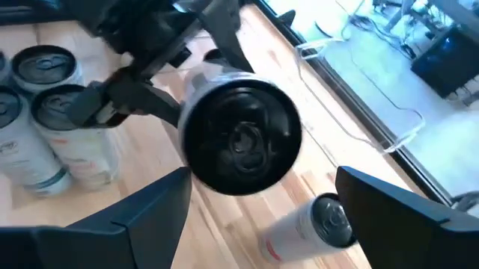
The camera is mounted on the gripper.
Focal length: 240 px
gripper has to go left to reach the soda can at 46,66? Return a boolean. True
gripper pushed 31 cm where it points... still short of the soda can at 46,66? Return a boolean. False
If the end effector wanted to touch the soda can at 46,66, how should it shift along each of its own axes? 21.0 cm left / 3.5 cm up / 15.4 cm forward
